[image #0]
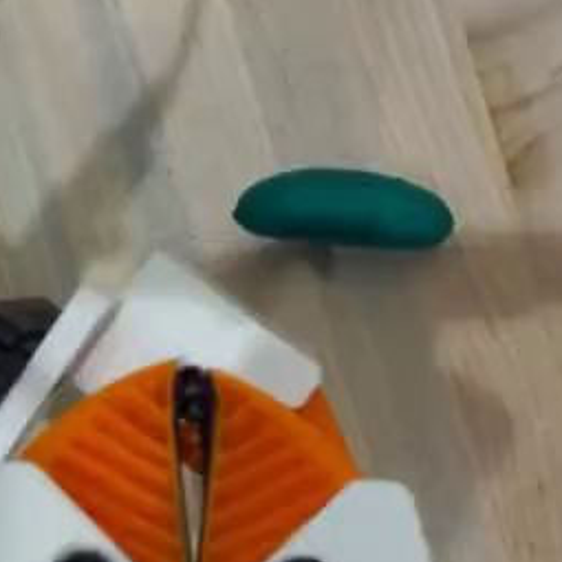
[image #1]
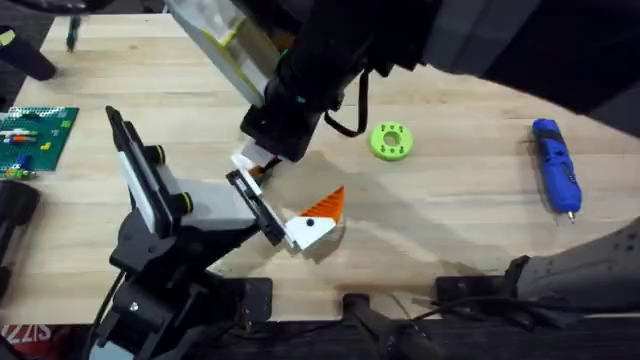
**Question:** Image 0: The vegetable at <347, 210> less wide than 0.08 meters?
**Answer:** Yes.

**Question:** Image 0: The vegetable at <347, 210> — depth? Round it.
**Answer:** Looks like 0.34 meters.

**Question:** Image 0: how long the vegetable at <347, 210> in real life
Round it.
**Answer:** 0.09 meters, roughly.

